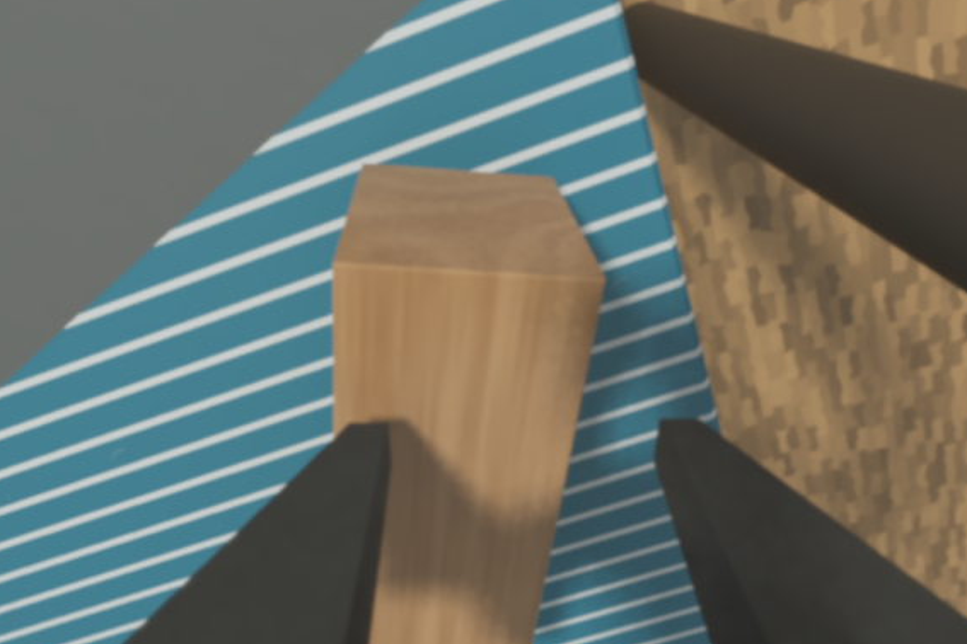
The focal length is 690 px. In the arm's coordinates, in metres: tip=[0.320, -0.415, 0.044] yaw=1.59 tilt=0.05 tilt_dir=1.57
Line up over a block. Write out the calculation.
Block: at (463, 399)
Where the gripper would land: (518, 415)
Error right in the picture ≈ -0.011 m
Error up in the picture ≈ 0.005 m
Picture right, in the arm's axes = (cos(yaw), sin(yaw)) = (cos(1.59), sin(1.59)) = (-0.019, 1.000)
Picture up, in the arm's axes = (-sin(yaw), cos(yaw)) = (-1.000, -0.019)
Move = error right × picture right + error up × picture up = -0.011 × (-0.019, 1.000) + 0.005 × (-1.000, -0.019) = (-0.005, -0.011) m
New position = tip + move = (0.320, -0.415) + (-0.005, -0.011) = (0.315, -0.426) m
Distance to move = √((-0.005)² + (-0.011)²) = 0.012 m
Lined up before the move (within 0.02 m)? 0.012 < 0.02, so yes
